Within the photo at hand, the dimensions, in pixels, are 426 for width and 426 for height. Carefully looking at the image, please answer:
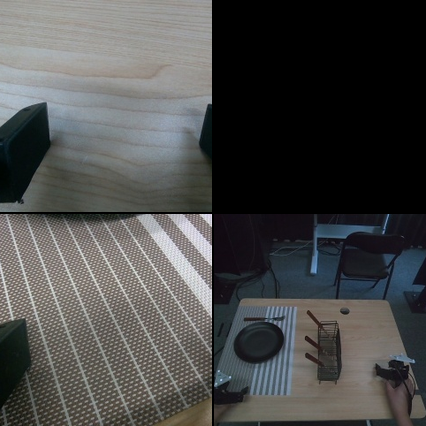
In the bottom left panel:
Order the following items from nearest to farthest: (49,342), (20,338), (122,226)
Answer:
1. (20,338)
2. (49,342)
3. (122,226)

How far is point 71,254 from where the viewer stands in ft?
0.413

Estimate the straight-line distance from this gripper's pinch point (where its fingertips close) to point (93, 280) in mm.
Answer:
36

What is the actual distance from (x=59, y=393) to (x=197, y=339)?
0.075 metres

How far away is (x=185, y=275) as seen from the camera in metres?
0.119

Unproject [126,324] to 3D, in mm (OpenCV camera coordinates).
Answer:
(11, 3, 104)

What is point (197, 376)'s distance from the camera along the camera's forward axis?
93 mm

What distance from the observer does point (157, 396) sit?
3.49 inches

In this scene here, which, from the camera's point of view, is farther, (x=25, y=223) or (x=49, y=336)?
(x=25, y=223)

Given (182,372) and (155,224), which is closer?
(182,372)

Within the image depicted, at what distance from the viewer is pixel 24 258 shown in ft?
0.405

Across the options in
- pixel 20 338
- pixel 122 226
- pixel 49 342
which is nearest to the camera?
pixel 20 338

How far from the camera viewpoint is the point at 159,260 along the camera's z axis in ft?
0.409

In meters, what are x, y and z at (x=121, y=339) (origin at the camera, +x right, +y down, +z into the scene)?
(0.008, 0.010, 0.100)

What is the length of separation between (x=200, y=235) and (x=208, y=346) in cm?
8.2

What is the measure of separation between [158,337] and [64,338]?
0.161ft

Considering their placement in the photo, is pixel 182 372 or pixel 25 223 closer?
pixel 182 372

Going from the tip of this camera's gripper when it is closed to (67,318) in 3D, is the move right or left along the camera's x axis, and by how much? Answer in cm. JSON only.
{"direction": "left", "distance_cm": 3.0}

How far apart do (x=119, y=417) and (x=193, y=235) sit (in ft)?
0.418

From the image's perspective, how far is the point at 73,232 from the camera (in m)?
0.135

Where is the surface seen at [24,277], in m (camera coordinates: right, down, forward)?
(-0.050, -0.026, 0.117)

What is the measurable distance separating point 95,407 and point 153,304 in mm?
62

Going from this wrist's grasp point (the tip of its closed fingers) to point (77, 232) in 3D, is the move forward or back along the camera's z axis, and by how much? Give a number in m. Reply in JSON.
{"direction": "forward", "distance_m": 0.021}

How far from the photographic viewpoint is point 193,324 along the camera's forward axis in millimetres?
105

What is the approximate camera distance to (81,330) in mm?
102

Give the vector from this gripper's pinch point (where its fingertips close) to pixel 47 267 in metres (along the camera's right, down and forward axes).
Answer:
(-0.046, -0.041, 0.007)

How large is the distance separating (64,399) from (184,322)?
0.073 meters
